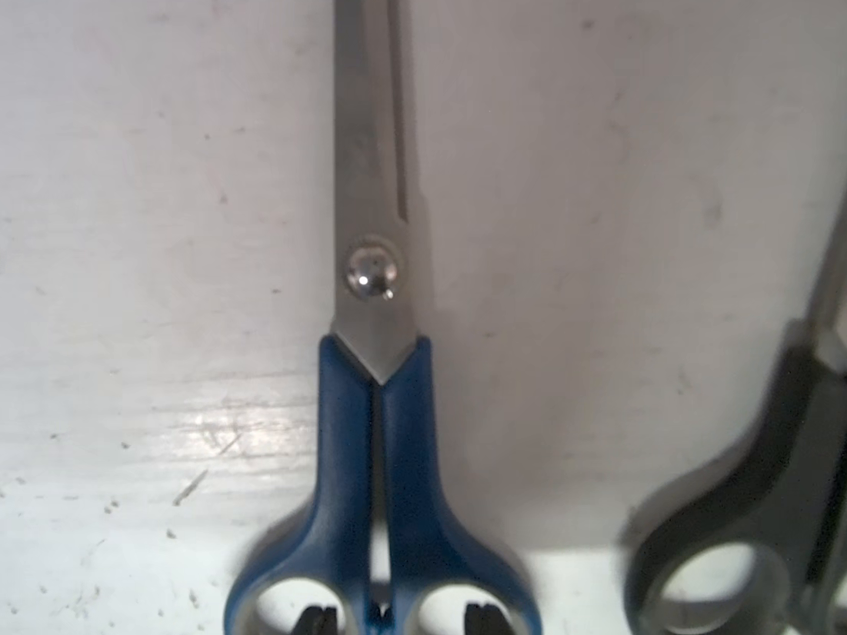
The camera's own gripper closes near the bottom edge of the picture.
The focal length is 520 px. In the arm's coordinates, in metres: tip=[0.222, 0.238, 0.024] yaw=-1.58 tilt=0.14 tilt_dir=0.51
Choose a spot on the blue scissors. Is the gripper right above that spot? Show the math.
Blue scissors: at (375, 400)
Spot straight below the gripper: (394, 600)
Offset right in the picture ≈ -0.004 m
Offset up in the picture ≈ 0.038 m
Picture right, in the arm's axes = (cos(yaw), sin(yaw)) = (cos(-1.58), sin(-1.58)) = (-0.009, -1.000)
Picture up, in the arm's axes = (-sin(yaw), cos(yaw)) = (1.000, -0.009)
Move = offset right × picture right + offset up × picture up = -0.004 × (-0.009, -1.000) + 0.038 × (1.000, -0.009) = (0.038, 0.004) m
Target = tip + move = (0.222, 0.238) + (0.038, 0.004) = (0.260, 0.242) m
Length of the move = √(0.038² + 0.004²) = 0.038 m
Lined up (within 0.02 m)? 0.038 ≥ 0.02, so no
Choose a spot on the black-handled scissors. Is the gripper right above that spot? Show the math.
Black-handled scissors: at (816, 499)
Spot straight below the gripper: (394, 600)
Offset right in the picture ≈ 0.075 m
Offset up in the picture ≈ 0.024 m
Picture right, in the arm's axes = (cos(yaw), sin(yaw)) = (cos(-1.58), sin(-1.58)) = (-0.009, -1.000)
Picture up, in the arm's axes = (-sin(yaw), cos(yaw)) = (1.000, -0.009)
Move = offset right × picture right + offset up × picture up = 0.075 × (-0.009, -1.000) + 0.024 × (1.000, -0.009) = (0.023, -0.075) m
Target = tip + move = (0.222, 0.238) + (0.023, -0.075) = (0.245, 0.163) m
Length of the move = √(0.023² + (-0.075)²) = 0.078 m
Lined up (within 0.02 m)? 0.078 ≥ 0.02, so no
